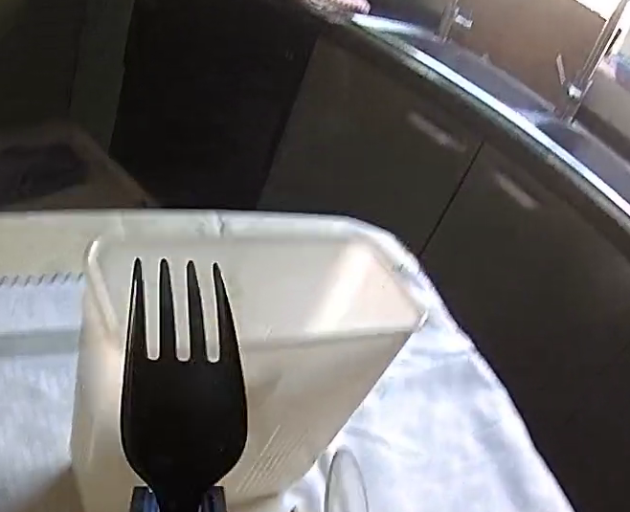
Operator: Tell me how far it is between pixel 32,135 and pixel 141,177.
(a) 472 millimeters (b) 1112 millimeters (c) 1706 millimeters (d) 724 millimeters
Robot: (a)
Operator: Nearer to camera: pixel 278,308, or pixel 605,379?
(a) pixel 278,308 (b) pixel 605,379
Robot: (a)
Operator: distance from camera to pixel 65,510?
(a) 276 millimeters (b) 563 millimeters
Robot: (a)
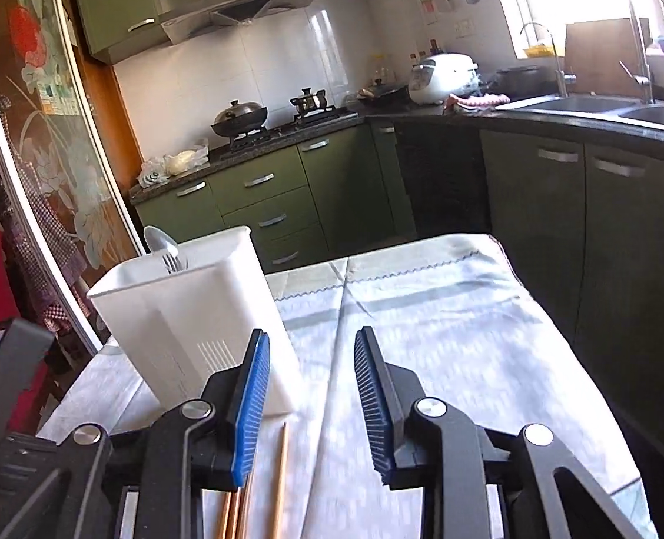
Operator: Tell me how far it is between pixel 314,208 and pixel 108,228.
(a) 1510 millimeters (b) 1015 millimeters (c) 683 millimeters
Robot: (b)
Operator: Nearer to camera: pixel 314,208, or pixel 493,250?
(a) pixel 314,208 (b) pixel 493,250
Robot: (b)
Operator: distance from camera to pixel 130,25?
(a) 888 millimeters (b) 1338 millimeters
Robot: (b)
